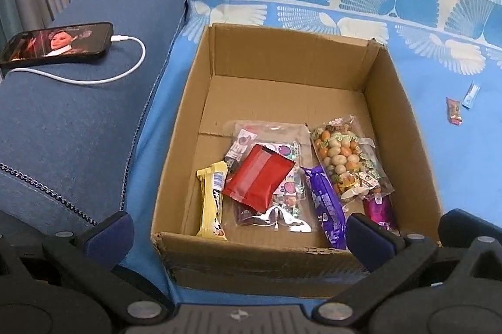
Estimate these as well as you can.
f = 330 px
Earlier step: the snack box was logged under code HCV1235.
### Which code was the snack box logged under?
HCV1235

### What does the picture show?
An open cardboard box of packaged snacks and sweets sits on blue patterned fabric, with a phone on a cushion to the left and black gripper parts along the bottom edge.

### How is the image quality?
Well lit, slightly soft

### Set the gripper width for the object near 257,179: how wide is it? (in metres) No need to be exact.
Approx. 0.05 meters.

